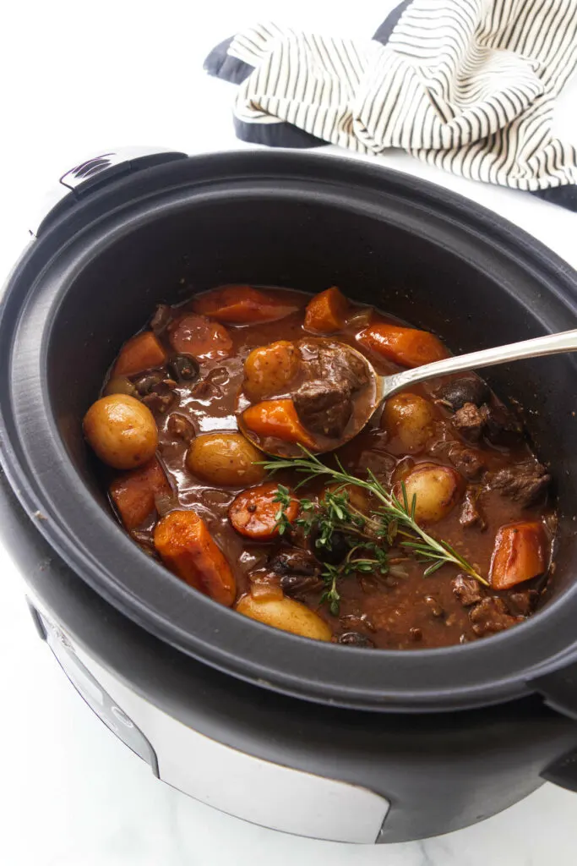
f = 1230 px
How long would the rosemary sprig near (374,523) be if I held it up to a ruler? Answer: Somewhere around 120 millimeters.
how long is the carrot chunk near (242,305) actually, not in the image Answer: Roughly 58 millimeters.
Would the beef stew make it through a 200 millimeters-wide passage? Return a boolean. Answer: true
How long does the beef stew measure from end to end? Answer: 238 millimeters, roughly.
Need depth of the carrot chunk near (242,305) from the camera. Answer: Estimated at 684 millimeters.
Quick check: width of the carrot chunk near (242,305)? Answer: My estimate is 21 millimeters.
